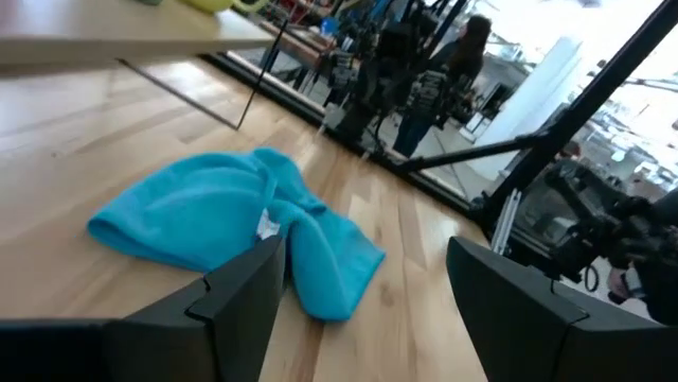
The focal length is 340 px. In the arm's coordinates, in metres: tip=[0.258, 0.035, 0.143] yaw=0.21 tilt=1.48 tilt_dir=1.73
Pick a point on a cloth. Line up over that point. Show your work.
Cloth: at (212, 222)
Going straight down, the gripper lands: below the picture
Offset right in the picture ≈ -0.063 m
Offset up in the picture ≈ 0.154 m
Picture right, in the arm's axes = (cos(yaw), sin(yaw)) = (cos(0.21), sin(0.21)) = (0.978, 0.208)
Picture up, in the arm's axes = (-sin(yaw), cos(yaw)) = (-0.208, 0.978)
Move = offset right * picture right + offset up * picture up = -0.063 * (0.978, 0.208) + 0.154 * (-0.208, 0.978) = (-0.094, 0.138) m
New position = tip + move = (0.258, 0.035) + (-0.094, 0.138) = (0.164, 0.173) m
Length of the move = sqrt((-0.094)^2 + 0.138^2) = 0.167 m
Lined up before the move (within 0.02 m)? 0.167 >= 0.02, so no
